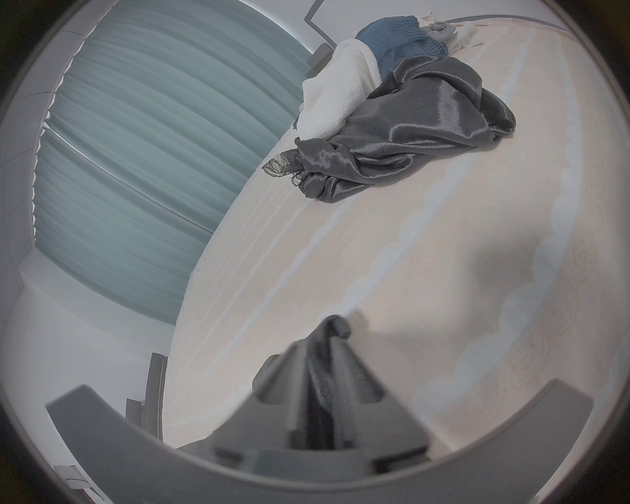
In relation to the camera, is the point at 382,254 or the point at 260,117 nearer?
the point at 382,254

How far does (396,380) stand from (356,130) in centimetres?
20.0

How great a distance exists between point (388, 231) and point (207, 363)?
1.184 ft

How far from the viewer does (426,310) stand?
0.253 feet

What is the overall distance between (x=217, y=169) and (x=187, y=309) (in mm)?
1023

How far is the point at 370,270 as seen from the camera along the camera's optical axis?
0.372ft

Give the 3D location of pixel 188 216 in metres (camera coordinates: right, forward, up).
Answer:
(-1.066, 1.216, 0.300)

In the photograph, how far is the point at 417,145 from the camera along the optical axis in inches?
4.01

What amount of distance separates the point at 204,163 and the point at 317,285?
142.4 cm

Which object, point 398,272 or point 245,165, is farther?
point 245,165

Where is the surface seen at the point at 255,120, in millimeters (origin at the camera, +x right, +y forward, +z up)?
(-445, 1024, 972)

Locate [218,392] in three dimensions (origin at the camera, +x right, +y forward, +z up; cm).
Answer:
(-14.2, 18.3, -20.4)

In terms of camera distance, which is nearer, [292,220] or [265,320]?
[265,320]

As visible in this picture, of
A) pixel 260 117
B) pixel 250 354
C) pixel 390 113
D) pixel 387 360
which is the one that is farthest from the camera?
pixel 260 117

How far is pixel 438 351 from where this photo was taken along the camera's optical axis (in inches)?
2.50

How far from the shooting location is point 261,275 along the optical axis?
0.228 meters

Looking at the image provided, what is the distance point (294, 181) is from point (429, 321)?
8.21 inches

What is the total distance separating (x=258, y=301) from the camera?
0.203 meters

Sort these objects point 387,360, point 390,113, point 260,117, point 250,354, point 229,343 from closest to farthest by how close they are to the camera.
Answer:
point 387,360 → point 390,113 → point 250,354 → point 229,343 → point 260,117

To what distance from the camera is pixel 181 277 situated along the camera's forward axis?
1.489 meters

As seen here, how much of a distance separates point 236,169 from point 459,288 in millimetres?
1457

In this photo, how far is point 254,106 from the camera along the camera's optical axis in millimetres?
966

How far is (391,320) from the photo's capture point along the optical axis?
8.8cm
